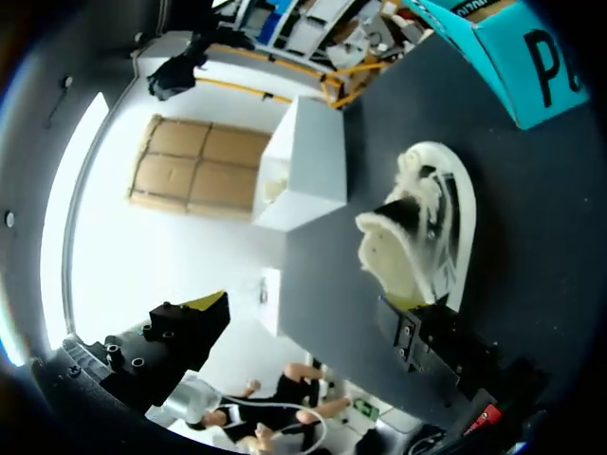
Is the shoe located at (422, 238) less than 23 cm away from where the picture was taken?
Yep

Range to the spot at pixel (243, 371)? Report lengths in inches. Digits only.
52.1

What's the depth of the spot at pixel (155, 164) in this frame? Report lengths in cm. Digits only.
119.5

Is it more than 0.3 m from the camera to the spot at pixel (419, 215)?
Nope

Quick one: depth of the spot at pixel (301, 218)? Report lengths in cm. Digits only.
57.5

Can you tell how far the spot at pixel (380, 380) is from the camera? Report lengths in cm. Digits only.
24.8

